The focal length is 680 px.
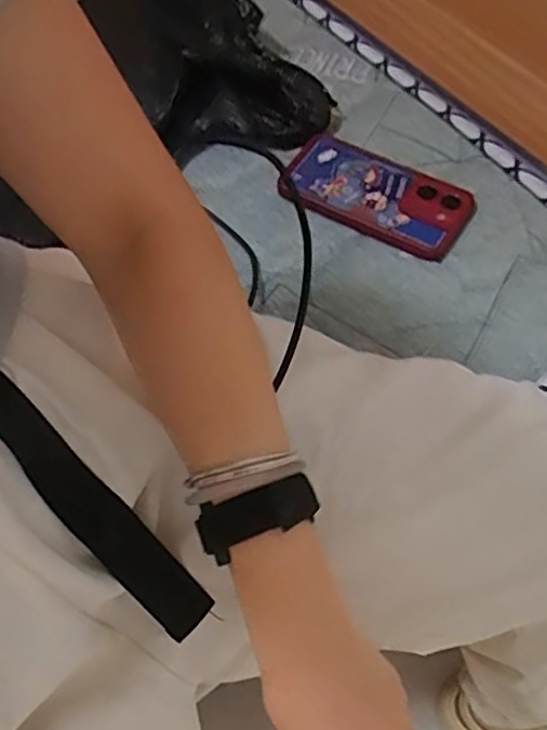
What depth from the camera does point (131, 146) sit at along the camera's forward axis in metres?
0.301

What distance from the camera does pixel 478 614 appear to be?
0.432 m

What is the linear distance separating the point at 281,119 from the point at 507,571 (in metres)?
0.463

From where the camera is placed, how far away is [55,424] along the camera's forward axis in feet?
1.154

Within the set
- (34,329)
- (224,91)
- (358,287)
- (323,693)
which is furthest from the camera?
(224,91)

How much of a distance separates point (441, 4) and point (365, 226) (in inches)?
8.26

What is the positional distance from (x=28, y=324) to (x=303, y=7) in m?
0.562

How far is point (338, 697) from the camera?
12.03 inches

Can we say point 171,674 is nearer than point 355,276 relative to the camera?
Yes

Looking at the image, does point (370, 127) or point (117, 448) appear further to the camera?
point (370, 127)

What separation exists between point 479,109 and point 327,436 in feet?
1.304

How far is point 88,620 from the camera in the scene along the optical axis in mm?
352

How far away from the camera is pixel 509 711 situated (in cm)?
64.3

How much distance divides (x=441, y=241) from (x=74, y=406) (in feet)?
1.171

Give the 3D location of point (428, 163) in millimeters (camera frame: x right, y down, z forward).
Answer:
(143, -183, 648)

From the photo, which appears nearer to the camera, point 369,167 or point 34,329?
point 34,329

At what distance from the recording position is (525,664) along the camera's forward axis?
0.538 meters

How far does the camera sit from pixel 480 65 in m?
0.629

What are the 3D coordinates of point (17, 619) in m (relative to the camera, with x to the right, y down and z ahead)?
(-0.125, 0.124, 0.323)

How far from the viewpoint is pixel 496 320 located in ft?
1.833

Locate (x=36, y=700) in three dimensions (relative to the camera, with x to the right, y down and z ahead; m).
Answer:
(-0.122, 0.172, 0.334)

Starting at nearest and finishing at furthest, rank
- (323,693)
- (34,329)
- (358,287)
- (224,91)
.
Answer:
(323,693) < (34,329) < (358,287) < (224,91)

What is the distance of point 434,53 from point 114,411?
494mm
